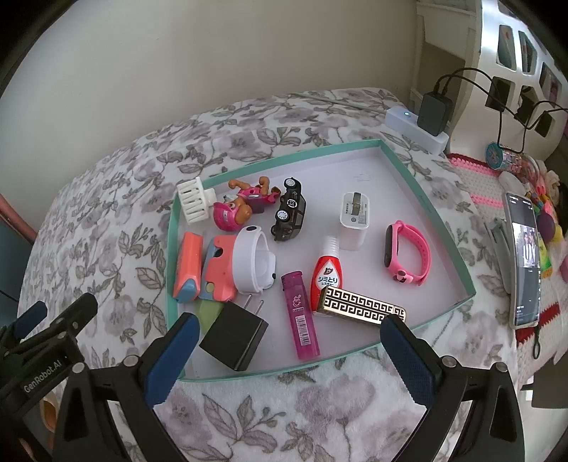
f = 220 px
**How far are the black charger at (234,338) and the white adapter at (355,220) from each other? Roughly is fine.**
about 14cm

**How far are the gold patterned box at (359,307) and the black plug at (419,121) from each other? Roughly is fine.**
about 31cm

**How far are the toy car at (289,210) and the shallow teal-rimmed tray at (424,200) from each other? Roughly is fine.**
about 15cm

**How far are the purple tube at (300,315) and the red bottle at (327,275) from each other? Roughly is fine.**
about 4cm

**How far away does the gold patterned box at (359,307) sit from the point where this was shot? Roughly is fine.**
about 16cm

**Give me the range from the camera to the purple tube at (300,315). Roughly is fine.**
about 18cm

